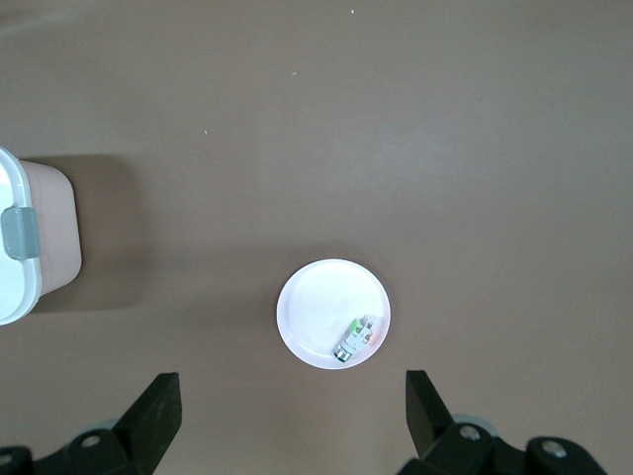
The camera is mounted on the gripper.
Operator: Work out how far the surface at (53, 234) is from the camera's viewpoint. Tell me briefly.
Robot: About 21.4 inches from the camera.
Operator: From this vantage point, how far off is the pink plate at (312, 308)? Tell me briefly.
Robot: I'd say 24.7 inches.
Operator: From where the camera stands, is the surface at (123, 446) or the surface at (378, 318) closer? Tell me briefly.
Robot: The surface at (123, 446), I think.
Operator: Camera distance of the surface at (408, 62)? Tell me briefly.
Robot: 23.0 inches.
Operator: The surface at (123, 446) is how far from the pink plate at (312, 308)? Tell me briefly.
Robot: Around 20.5 inches.
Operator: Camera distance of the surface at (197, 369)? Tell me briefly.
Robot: Depth: 25.7 inches.
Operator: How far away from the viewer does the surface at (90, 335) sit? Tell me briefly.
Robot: It's roughly 25.6 inches from the lens.
